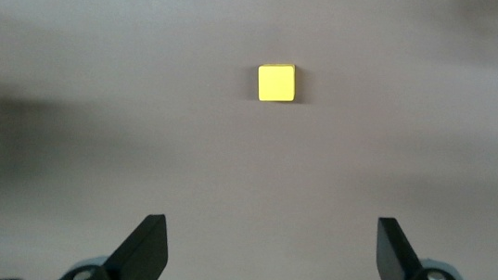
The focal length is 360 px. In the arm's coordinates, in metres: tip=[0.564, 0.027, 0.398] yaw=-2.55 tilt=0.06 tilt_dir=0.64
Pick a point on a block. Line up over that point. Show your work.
Block: at (274, 76)
Going straight down, the gripper lands at: (306, 104)
Offset right in the picture ≈ -0.041 m
Offset up in the picture ≈ 0.046 m
Picture right, in the arm's axes = (cos(yaw), sin(yaw)) = (cos(-2.55), sin(-2.55)) = (-0.830, -0.558)
Picture up, in the arm's axes = (-sin(yaw), cos(yaw)) = (0.558, -0.830)
Move = offset right × picture right + offset up × picture up = -0.041 × (-0.830, -0.558) + 0.046 × (0.558, -0.830) = (0.060, -0.015) m
New position = tip + move = (0.564, 0.027) + (0.060, -0.015) = (0.624, 0.012) m
Length of the move = √(0.060² + (-0.015)²) = 0.062 m
Already lined up (within 0.02 m)? 0.062 ≥ 0.02, so no
